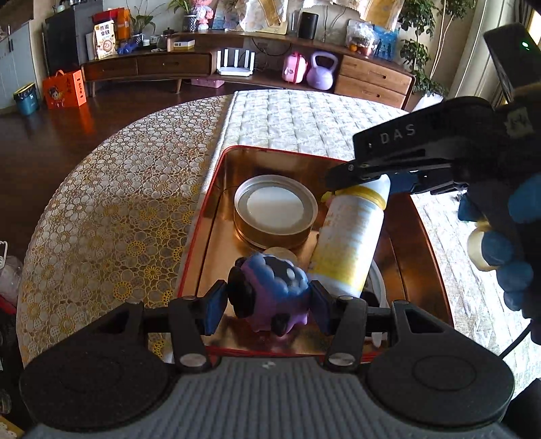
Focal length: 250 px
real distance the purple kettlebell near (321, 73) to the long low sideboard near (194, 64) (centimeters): 84.2
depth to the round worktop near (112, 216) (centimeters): 24.0
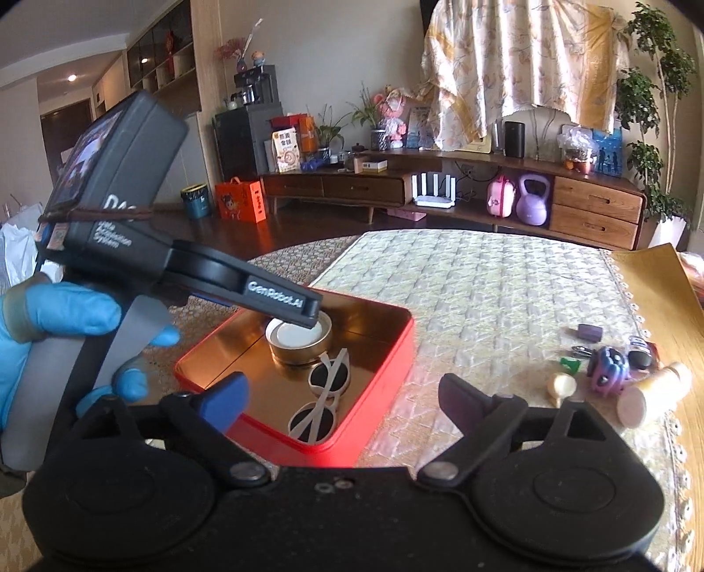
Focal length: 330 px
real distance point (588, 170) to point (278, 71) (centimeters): 228.6
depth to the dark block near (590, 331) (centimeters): 32.9
